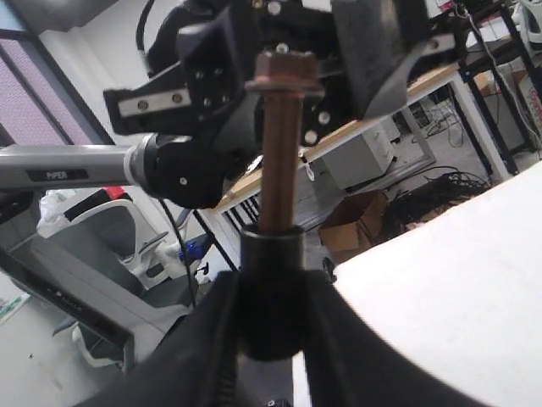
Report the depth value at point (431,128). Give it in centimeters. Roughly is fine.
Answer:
About 340cm.
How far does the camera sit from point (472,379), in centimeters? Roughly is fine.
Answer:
About 40cm.
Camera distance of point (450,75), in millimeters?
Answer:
About 1626mm.
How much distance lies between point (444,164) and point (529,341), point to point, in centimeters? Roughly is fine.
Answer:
About 246cm.
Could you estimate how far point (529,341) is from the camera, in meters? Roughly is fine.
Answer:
About 0.40m.
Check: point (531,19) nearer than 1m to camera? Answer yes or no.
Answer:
No.
